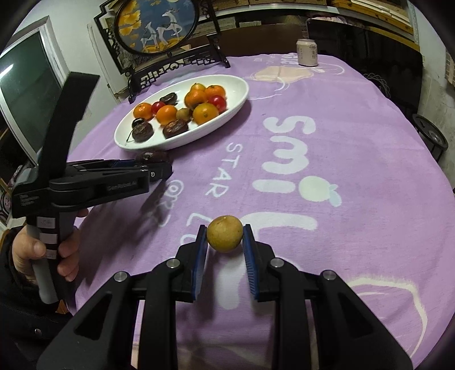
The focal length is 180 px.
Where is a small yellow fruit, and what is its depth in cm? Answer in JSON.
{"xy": [225, 231], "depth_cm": 10.6}
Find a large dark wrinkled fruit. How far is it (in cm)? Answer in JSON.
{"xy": [176, 127], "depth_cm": 22.6}
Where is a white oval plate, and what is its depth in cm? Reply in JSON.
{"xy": [236, 86], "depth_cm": 28.7}
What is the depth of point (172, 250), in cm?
14.2
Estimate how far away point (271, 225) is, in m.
0.14
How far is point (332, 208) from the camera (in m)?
0.13
